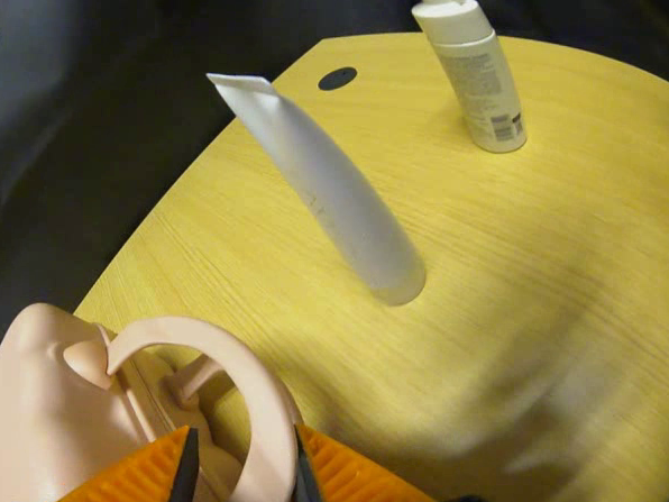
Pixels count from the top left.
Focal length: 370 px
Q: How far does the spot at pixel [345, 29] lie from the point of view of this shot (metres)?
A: I'd say 0.486 metres.
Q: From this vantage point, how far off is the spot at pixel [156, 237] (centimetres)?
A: Somewhere near 37.9 centimetres.
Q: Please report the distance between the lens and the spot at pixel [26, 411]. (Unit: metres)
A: 0.093 metres from the camera.
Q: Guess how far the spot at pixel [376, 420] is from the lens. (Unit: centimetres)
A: Somewhere near 16.7 centimetres.
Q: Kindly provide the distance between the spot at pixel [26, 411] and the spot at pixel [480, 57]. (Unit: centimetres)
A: Estimated: 30.3 centimetres.
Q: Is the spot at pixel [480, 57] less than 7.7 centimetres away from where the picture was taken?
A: no
